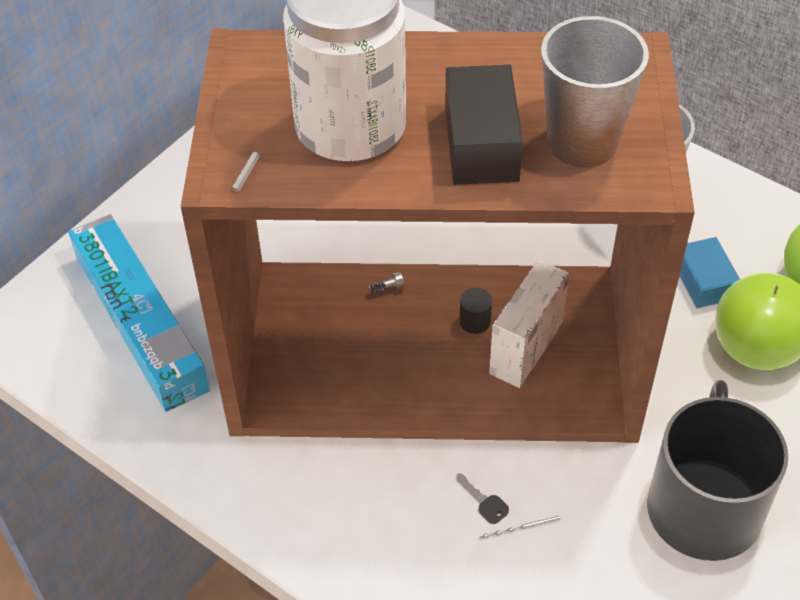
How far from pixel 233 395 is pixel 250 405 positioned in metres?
0.05

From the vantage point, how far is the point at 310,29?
80.5 cm

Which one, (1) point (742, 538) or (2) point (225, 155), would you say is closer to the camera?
(2) point (225, 155)

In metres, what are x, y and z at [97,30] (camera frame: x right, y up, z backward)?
(-0.269, 0.240, -1.173)

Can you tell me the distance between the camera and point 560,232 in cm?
122.0

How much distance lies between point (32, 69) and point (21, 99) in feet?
0.09

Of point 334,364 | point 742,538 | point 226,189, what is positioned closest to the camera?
point 226,189

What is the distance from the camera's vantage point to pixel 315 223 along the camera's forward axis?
1231 mm

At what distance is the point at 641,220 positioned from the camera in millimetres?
865

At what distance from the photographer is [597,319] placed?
1142mm

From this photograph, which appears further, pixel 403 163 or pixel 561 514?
pixel 561 514

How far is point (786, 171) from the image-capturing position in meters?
1.45

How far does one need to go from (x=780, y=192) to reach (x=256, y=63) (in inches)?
21.81

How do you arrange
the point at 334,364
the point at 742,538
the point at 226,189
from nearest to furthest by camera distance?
1. the point at 226,189
2. the point at 742,538
3. the point at 334,364

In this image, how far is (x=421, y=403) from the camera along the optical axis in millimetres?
1091

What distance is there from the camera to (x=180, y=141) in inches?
51.19

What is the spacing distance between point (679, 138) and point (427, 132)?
0.564ft

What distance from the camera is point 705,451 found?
1.05 m

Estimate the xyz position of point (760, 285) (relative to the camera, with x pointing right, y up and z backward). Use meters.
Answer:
(0.296, 0.012, -1.084)

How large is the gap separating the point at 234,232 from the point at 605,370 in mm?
333

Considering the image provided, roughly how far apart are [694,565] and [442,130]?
389mm

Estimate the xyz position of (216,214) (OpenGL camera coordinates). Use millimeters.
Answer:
(-121, 57, -872)
